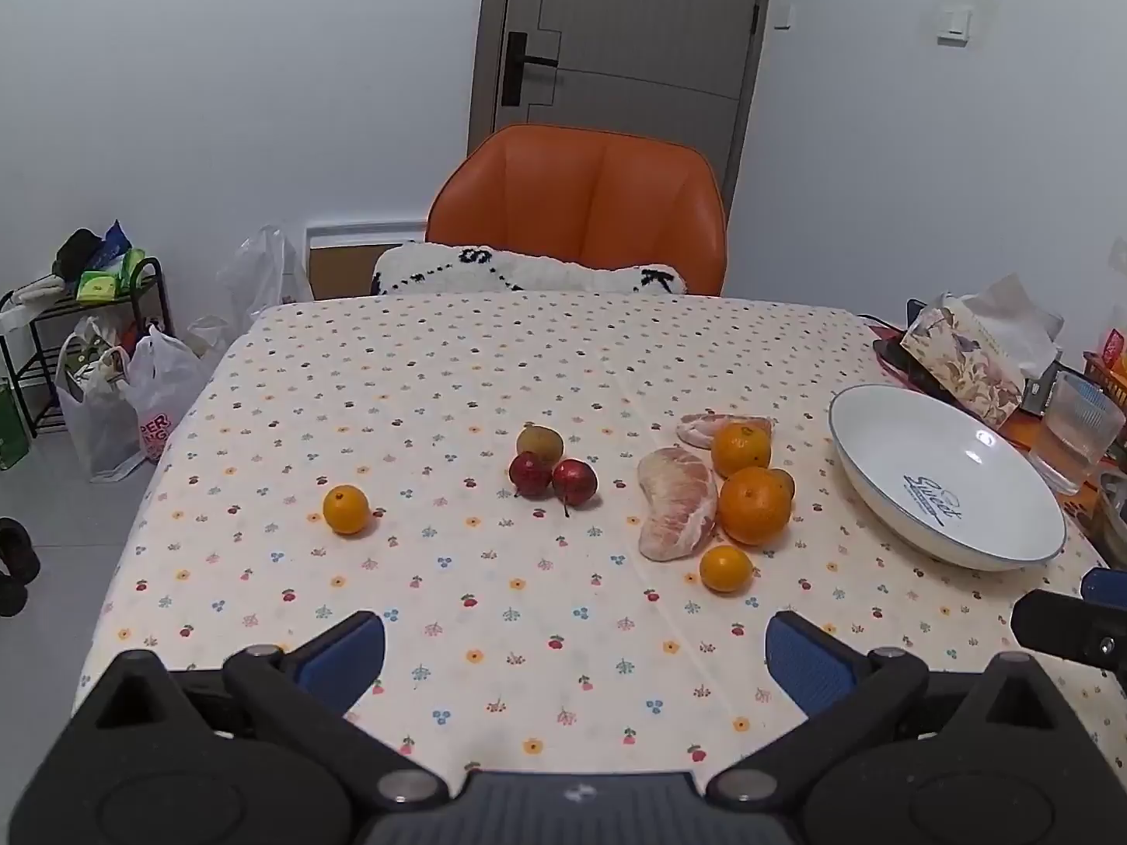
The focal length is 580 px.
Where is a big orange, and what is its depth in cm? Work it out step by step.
Location: (754, 501)
Edge pixels: (754, 467), (754, 545)
Size in the image = 545 - 467 = 78 px
Real size: about 4.3 cm
Depth = focal length * real size / size in the image = 580 * 4.3 / 78 = 32.0 cm
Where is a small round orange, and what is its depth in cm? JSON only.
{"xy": [343, 508], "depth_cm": 28.0}
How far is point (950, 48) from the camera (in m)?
0.785
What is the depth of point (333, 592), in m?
0.259
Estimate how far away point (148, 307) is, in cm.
139.0
